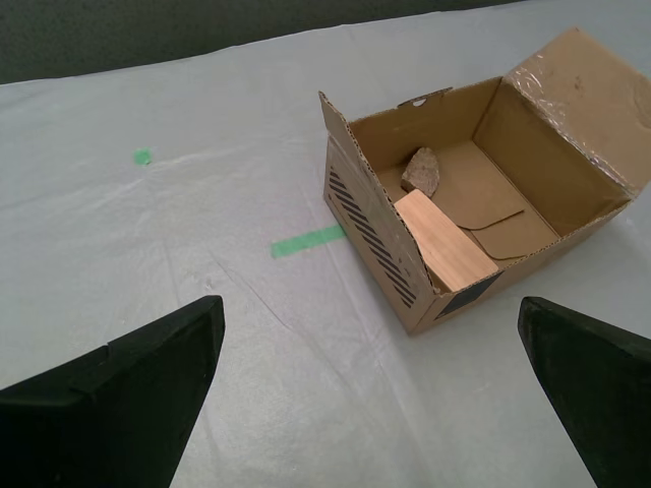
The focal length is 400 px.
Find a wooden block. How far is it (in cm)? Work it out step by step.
Location: (421, 173)
Opposite edges: (408, 165), (438, 180)
Apparent size = √((438 − 408)² + (180 − 165)²) = 34 px
Real size ≈ 4.0 cm
Distance from the camera = focal length × real size ÷ apparent size = 400 × 4.0 ÷ 34 = 47.1 cm
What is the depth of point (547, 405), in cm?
37.9
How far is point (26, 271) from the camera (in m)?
0.402
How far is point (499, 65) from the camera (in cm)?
62.9
